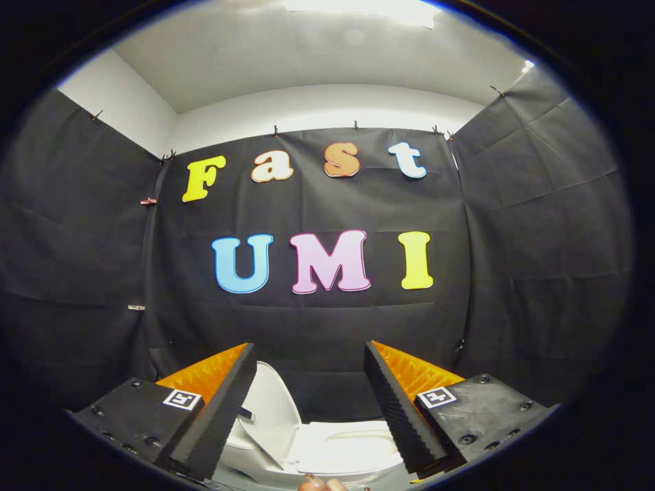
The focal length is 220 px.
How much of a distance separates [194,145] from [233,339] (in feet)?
5.24

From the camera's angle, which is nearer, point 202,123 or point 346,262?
point 346,262

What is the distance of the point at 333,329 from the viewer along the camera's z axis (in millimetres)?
892

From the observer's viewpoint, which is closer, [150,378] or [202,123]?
[150,378]

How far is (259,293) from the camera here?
943 mm

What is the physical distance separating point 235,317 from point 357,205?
837 millimetres

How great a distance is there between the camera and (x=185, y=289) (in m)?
0.95

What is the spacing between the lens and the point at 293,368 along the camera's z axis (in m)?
0.84

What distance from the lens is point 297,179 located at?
1.12m

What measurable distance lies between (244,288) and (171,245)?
541 millimetres

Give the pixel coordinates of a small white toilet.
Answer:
(341, 447)

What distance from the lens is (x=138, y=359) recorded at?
75.1cm

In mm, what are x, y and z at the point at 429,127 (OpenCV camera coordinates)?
(763, -1004, 1303)

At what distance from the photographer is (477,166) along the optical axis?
95.1 cm

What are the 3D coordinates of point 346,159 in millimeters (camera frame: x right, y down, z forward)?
(113, -547, 1150)

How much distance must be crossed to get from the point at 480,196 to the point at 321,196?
849mm

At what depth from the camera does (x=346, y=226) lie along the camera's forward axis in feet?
3.37

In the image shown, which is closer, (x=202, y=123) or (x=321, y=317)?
(x=321, y=317)
